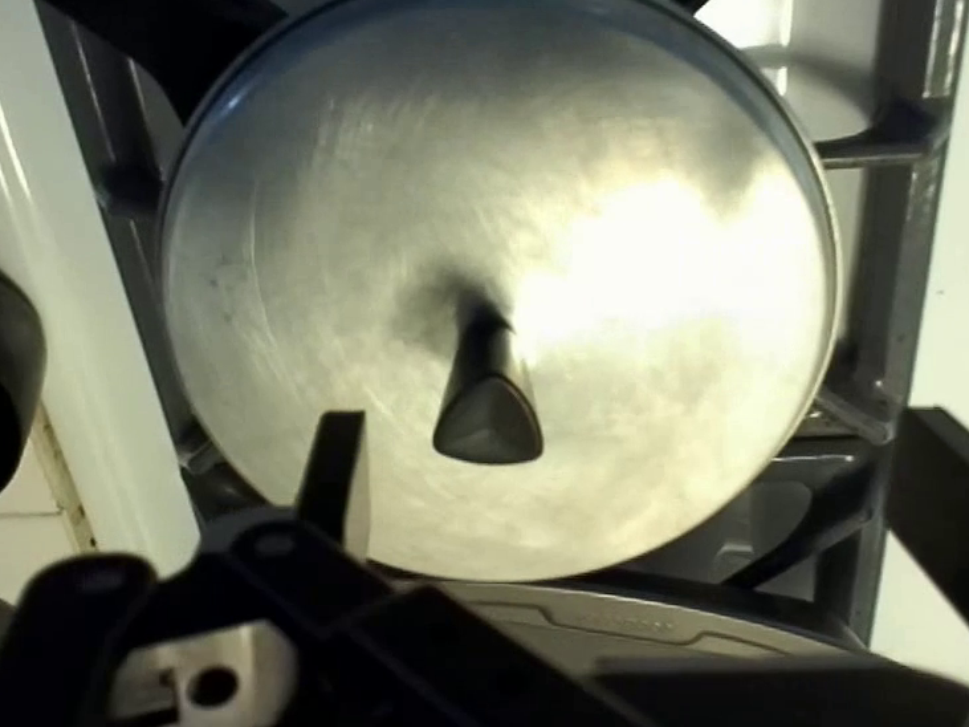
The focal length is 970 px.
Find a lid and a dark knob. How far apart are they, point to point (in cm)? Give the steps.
Lid: at (501, 220), depth ≈ 20.7 cm
Dark knob: at (489, 422), depth ≈ 19.3 cm
Offset across the image ≈ 4.2 cm
Depth offset = 20.7 - 19.3 = 1.4 cm
Distance = √(offset across the image² + depth offset²) = √(4.2² + 1.4²) = 4.4 cm
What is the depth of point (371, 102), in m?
0.20
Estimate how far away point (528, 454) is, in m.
0.20
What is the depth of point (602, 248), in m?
0.21
